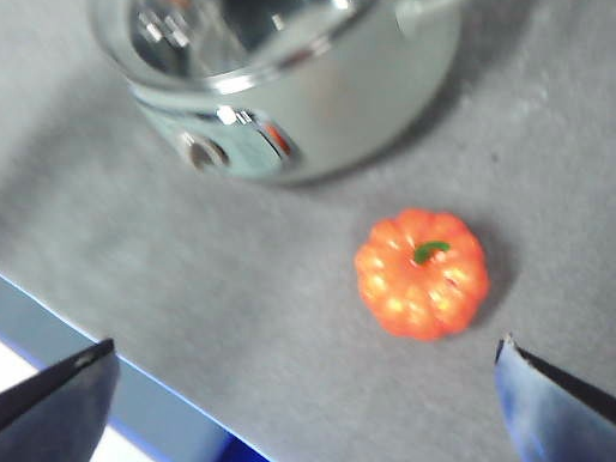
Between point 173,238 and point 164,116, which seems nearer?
point 164,116

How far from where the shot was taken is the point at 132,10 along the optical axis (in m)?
0.415

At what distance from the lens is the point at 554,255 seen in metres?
0.341

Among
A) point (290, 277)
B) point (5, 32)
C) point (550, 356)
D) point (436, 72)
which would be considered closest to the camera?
point (550, 356)

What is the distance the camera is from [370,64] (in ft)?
1.066

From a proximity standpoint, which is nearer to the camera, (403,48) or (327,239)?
(403,48)

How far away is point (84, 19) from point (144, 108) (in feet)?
1.072

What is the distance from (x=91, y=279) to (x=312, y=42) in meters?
0.292

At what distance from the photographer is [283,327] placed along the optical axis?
1.275ft

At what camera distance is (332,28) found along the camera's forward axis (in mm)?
301

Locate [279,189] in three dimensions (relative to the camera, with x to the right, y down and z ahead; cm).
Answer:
(-2.3, -3.3, 43.8)

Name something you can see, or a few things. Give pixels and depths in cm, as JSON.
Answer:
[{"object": "pot", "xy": [313, 96], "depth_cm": 32.3}, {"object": "pumpkin", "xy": [422, 275], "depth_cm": 31.5}]

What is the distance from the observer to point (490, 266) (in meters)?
0.353

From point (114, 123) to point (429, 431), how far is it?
1.340 ft

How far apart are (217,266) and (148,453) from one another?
145mm

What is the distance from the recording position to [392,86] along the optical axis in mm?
349

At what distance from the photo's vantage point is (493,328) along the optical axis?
337 mm

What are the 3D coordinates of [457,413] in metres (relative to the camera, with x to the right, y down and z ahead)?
(0.090, 0.111, 0.325)
